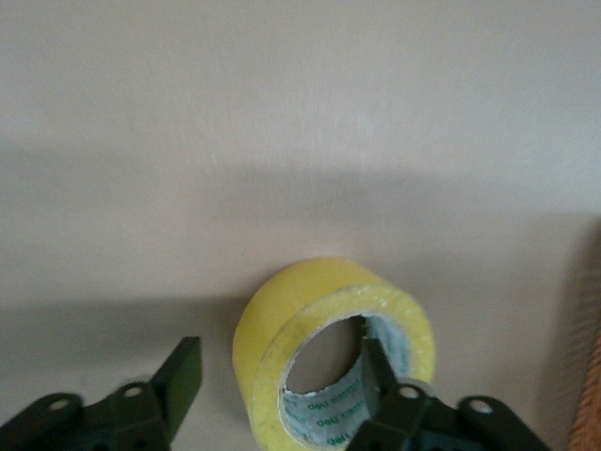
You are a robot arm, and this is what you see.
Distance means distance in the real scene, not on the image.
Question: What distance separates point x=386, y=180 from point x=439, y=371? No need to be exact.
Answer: Around 15 centimetres.

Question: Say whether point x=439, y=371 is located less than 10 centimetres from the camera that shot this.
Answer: No

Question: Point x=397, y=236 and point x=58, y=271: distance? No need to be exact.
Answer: 18 centimetres

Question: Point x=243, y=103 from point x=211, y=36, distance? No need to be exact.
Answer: Approximately 3 centimetres.

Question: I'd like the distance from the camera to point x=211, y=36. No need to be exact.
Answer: Somewhere near 17 centimetres.

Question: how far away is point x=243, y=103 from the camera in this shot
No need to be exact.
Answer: Point x=243, y=103 sits about 18 centimetres away.

